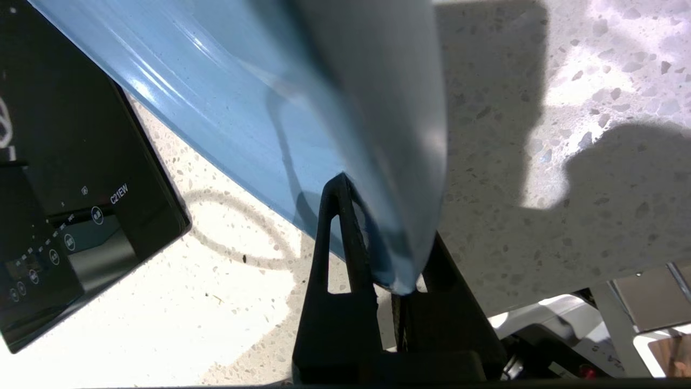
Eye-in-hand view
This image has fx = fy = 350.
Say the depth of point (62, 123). ~22.8 cm
